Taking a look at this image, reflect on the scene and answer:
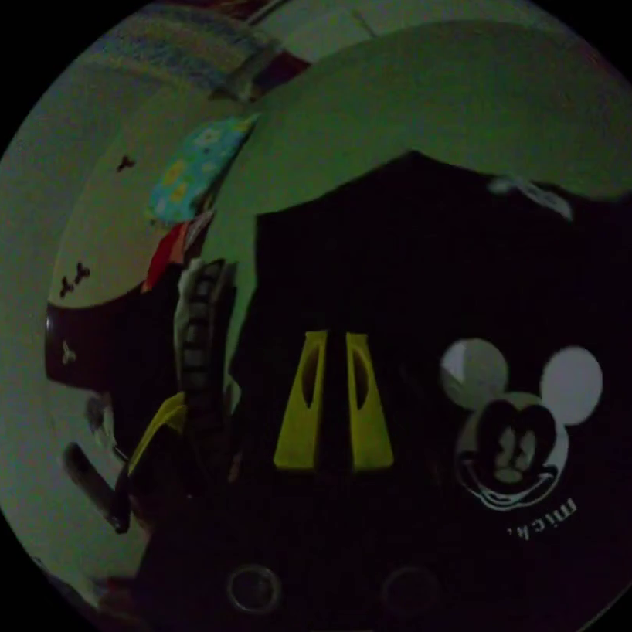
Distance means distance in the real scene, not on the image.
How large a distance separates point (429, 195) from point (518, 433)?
0.21 metres

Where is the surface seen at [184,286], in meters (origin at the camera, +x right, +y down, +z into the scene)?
(-0.230, -0.056, 0.345)

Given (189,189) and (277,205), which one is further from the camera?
(189,189)

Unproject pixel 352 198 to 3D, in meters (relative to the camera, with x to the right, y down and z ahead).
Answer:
(0.040, -0.139, 0.237)

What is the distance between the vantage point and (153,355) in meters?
0.33

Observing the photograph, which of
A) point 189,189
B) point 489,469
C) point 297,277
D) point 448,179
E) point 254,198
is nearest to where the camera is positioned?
point 489,469

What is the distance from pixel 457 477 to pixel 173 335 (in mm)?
427

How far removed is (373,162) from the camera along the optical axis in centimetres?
23.4

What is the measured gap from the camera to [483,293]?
13.1 cm

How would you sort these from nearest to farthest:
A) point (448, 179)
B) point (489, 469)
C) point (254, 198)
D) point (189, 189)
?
point (489, 469), point (448, 179), point (254, 198), point (189, 189)

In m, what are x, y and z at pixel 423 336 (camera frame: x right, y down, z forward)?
(0.085, 0.015, 0.159)

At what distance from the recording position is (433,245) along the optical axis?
6.46 inches

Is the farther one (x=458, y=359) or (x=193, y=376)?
(x=193, y=376)

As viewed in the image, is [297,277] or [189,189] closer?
[297,277]

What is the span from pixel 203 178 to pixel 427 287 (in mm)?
898

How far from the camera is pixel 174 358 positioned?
329 mm

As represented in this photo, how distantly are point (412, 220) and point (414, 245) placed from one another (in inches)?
1.07

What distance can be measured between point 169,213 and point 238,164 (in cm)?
32.2

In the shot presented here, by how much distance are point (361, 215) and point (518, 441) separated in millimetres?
253

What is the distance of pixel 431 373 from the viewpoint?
149 mm

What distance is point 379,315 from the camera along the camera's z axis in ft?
0.62

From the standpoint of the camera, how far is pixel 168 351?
0.33 m

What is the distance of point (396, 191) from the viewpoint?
0.650ft
